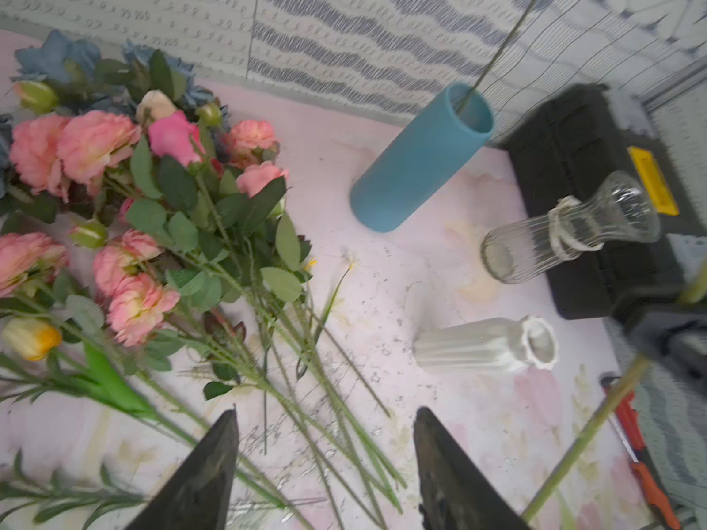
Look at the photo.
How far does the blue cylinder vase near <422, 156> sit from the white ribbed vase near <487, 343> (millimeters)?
213 millimeters
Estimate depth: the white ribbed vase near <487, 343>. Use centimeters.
33.2 centimeters
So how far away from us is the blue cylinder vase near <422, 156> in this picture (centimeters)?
35.0 centimeters
